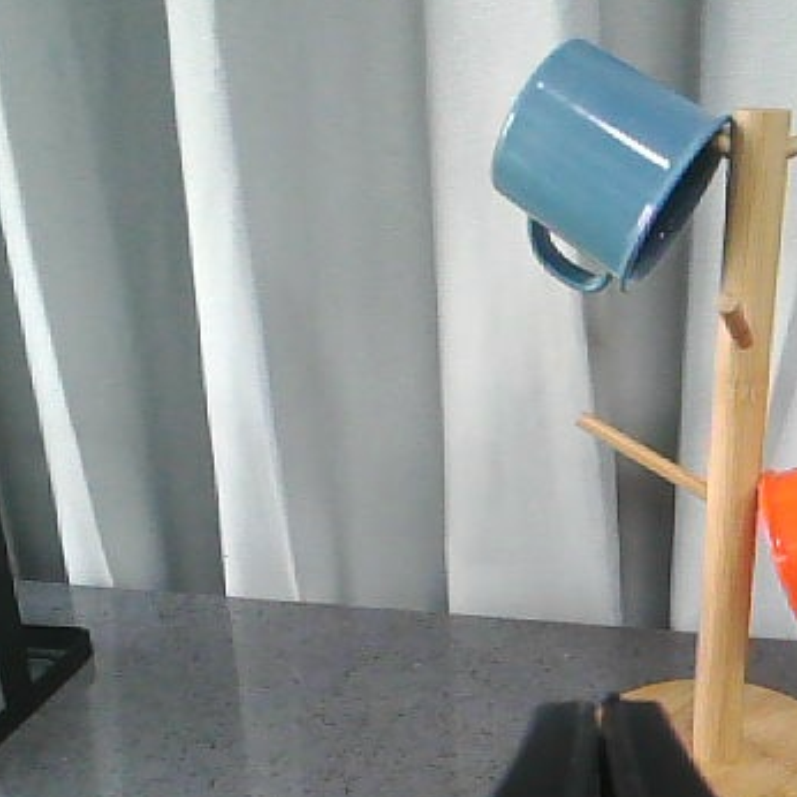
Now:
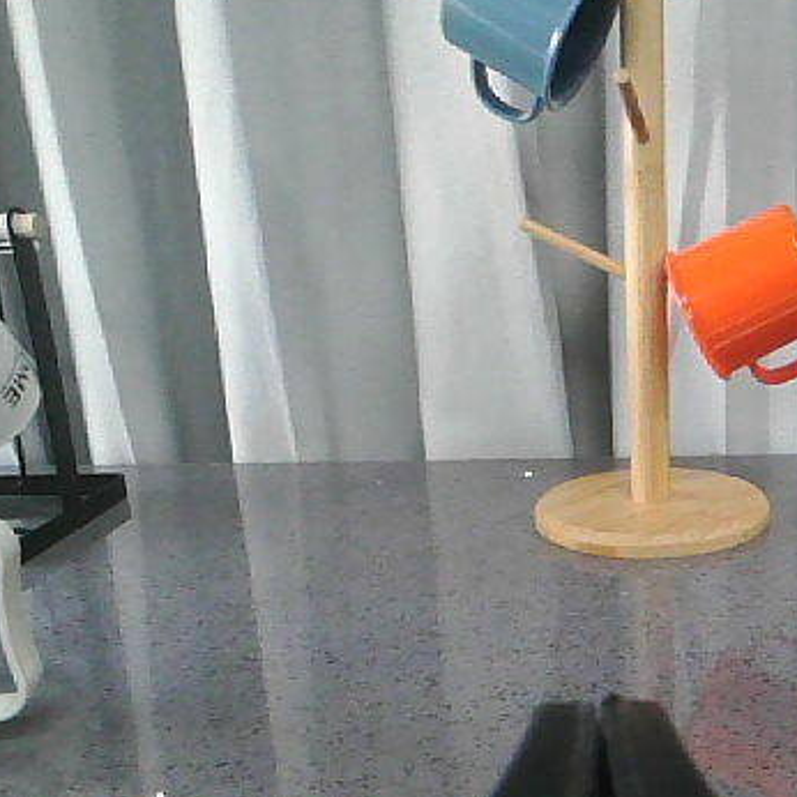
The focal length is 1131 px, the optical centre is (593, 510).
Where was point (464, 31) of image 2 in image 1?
[521, 186]
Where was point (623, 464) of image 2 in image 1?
[682, 652]
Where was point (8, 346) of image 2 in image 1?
out of view
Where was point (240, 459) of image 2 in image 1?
[234, 593]
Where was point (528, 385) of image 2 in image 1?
[574, 544]
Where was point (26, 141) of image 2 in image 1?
out of view
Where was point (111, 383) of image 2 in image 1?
[87, 501]
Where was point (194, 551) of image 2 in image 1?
[154, 787]
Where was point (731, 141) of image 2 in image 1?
out of view
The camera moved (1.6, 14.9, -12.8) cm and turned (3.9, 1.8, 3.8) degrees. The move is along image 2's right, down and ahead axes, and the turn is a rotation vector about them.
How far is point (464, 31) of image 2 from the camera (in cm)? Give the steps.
In image 1: (521, 186)
Lens distortion: small
Corrected for the turn = (521, 186) rotated by (-3.9, -1.8, -3.8) degrees = (468, 274)
Disparity in y = 274 - 31 = 243 px
Pixels from centre = 274 - 510 = -236 px
Depth = (focal length · move down - pixels from centre · move ahead) / disparity = (1131 · 14.9 - (-236) · (-12.8)) / 243 = (16851.9 - 3020.8) / 243 = 13831.1 / 243 = 56.9 cm
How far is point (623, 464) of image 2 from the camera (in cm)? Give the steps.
In image 1: (682, 652)
Lens distortion: small
Corrected for the turn = (682, 652) rotated by (-3.9, -1.8, -3.8) degrees = (659, 725)
Disparity in y = 725 - 464 = 261 px
Pixels from centre = 725 - 510 = 215 px
Depth = (focal length · move down - pixels from centre · move ahead) / disparity = (1131 · 14.9 - 215 · (-12.8)) / 261 = (16851.9 - (-2752)) / 261 = 19603.9 / 261 = 75.1 cm
